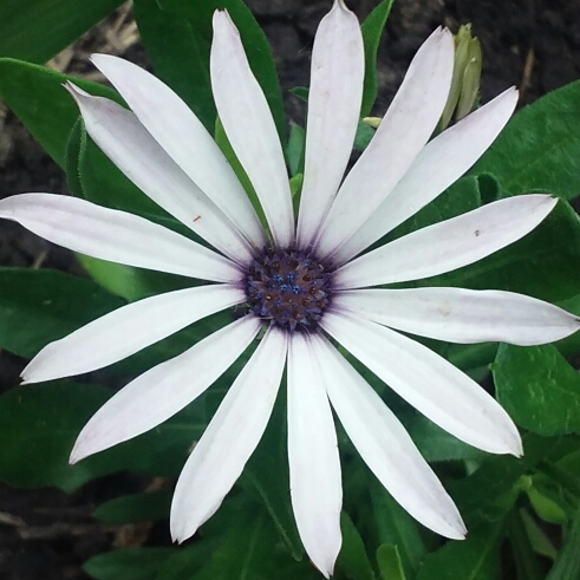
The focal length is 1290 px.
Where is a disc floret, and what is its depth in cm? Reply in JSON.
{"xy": [288, 288], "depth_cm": 16.6}
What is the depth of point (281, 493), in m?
0.163
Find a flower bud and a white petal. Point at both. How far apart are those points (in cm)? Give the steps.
Flower bud: at (463, 77), depth: about 16.6 cm
White petal: at (251, 126), depth: about 14.9 cm
Offset across the image: about 2.8 cm
Depth offset = 16.6 - 14.9 = 1.7 cm
Distance = sqrt(offset across the image^2 + depth offset^2) = sqrt(2.8^2 + 1.7^2) = 3.3 cm
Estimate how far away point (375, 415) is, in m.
0.152
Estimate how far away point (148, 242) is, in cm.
14.7
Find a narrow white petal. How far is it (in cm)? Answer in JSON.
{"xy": [312, 457], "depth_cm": 15.0}
